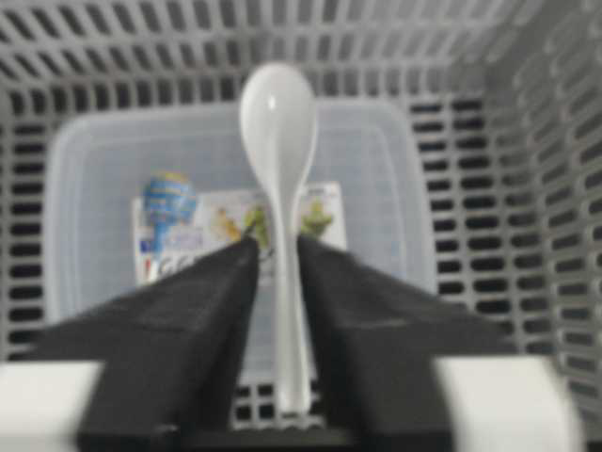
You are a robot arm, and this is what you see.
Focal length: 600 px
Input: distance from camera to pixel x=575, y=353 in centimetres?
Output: Approx. 36.5 cm
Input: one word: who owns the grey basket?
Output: Unknown, the photo can't show that.
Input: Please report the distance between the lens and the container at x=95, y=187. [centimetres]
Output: Approx. 33.5 cm
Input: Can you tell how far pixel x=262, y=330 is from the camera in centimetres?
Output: Approx. 33.3 cm
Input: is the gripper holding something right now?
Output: Yes, there's a white spoon between its dark fingers.
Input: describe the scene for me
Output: A gripper with dark fingers is holding a white spoon upright in the frame, over a grey slatted plastic basket. In the basket is a translucent plastic box with a blue and yellow item and a printed packet or card showing in it. The image is fairly blurry.
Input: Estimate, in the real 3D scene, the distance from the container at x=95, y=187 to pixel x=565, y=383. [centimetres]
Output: Approx. 31.0 cm
